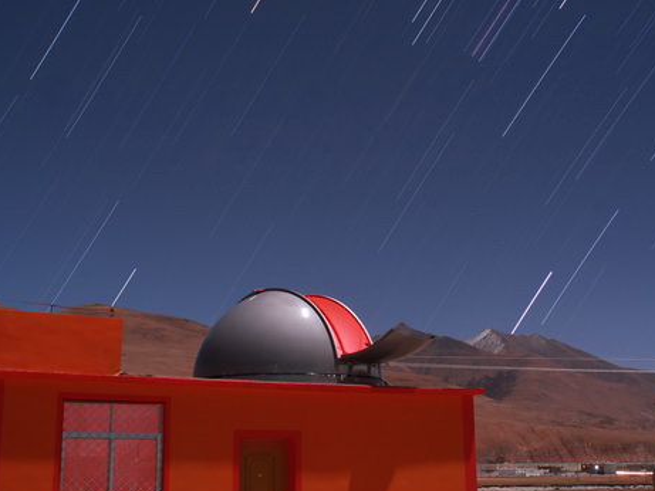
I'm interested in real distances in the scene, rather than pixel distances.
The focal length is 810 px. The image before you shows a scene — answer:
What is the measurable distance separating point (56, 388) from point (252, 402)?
9.03ft

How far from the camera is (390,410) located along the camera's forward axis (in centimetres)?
1290

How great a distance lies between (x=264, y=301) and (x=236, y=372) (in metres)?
1.47

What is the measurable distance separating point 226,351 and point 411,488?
12.2 ft

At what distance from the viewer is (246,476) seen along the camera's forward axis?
11998 mm

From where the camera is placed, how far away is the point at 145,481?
49.8 ft

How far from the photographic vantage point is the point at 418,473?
13.0 m

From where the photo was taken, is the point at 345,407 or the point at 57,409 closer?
the point at 57,409

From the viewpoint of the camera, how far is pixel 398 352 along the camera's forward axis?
13092 millimetres

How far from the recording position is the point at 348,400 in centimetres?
1255

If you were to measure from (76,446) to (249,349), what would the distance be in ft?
14.3

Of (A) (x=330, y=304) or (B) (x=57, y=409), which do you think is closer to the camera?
(B) (x=57, y=409)

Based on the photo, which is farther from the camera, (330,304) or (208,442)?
(330,304)

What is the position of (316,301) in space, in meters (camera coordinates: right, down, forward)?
(-0.20, 1.03, 14.48)

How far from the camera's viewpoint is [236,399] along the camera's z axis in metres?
11.7

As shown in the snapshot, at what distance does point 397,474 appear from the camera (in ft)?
41.9

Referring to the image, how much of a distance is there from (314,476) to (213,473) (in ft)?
5.32

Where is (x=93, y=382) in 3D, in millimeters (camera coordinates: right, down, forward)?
(-3073, 1816, 10674)

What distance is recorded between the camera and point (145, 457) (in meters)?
15.5

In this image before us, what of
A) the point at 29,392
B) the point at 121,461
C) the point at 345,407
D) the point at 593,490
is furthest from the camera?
the point at 593,490

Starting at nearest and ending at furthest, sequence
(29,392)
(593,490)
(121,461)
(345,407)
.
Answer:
(29,392) → (345,407) → (121,461) → (593,490)

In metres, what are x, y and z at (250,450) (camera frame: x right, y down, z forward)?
(-1.15, 3.10, 12.09)

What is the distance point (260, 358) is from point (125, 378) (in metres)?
2.71
